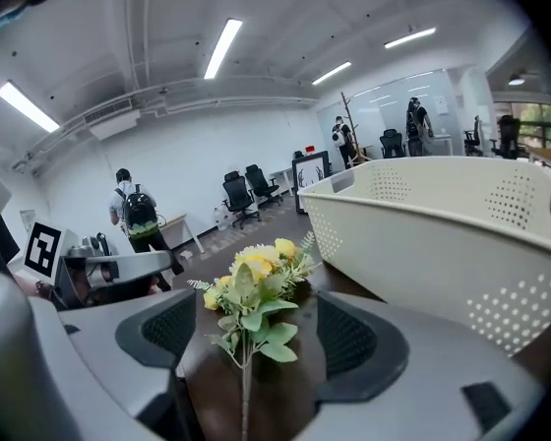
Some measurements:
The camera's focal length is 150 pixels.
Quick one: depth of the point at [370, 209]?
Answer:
around 0.4 ft
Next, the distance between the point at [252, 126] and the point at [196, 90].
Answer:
around 5.7 ft
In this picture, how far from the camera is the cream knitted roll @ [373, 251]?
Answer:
I'd need a view that shows the cream knitted roll, and this one doesn't.
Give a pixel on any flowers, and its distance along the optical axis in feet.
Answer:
[252, 273], 0.6 ft
